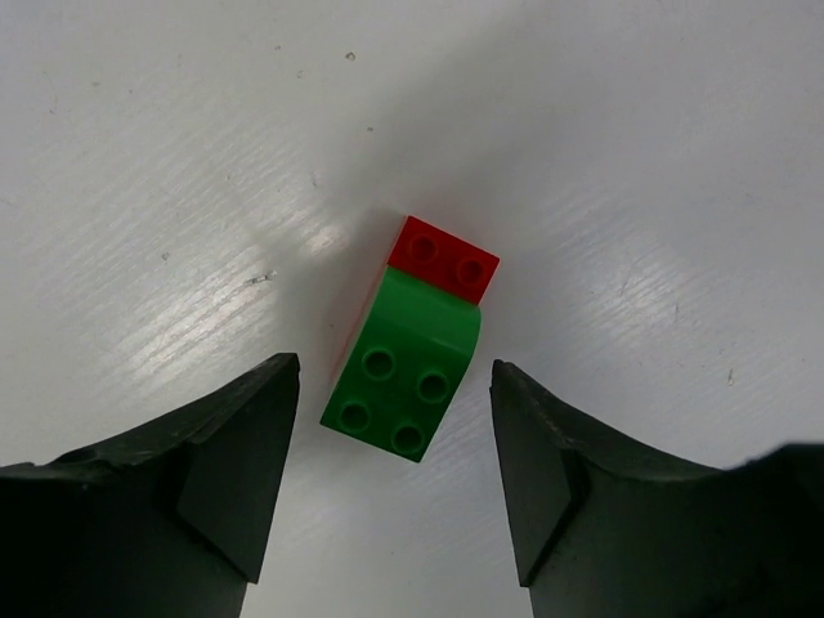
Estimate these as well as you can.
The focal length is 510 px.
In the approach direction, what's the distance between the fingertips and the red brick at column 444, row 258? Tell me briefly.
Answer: 1.1 in ahead.
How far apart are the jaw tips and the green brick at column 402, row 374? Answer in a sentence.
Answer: I'd put it at 0.5 in.
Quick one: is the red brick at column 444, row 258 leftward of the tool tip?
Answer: No.
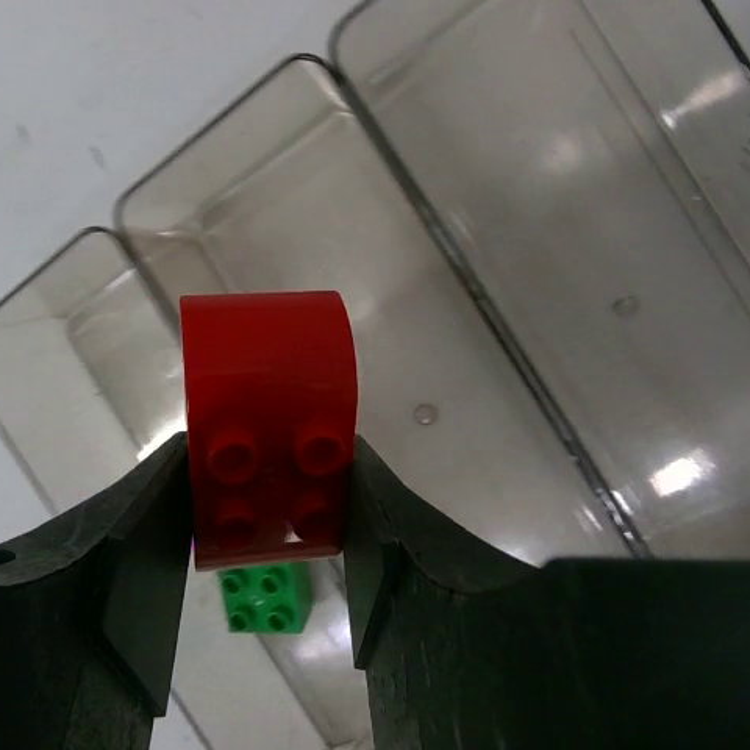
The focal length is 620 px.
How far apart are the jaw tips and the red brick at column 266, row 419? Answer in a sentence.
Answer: I'd put it at 1.1 in.
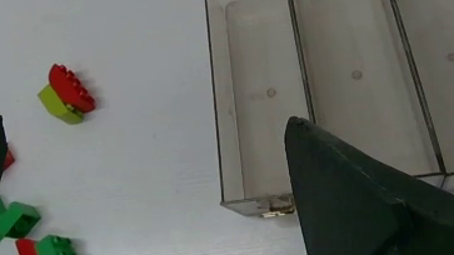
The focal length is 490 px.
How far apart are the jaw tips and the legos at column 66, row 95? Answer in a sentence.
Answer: I'd put it at 15.5 in.
